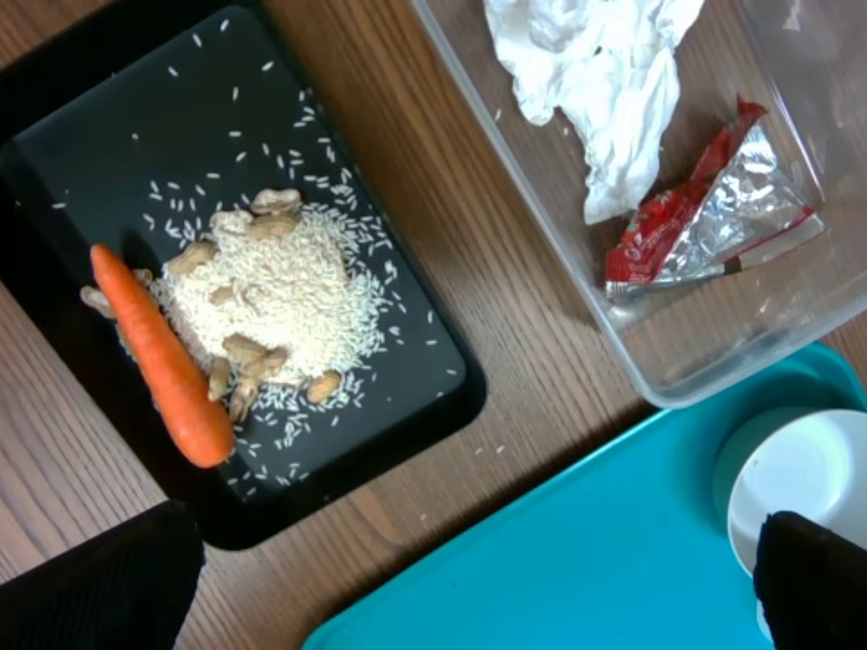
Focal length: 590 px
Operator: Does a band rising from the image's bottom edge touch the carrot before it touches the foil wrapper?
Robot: yes
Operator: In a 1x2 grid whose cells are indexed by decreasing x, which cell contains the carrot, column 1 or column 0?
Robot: column 1
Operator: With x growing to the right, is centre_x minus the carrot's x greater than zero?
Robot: yes
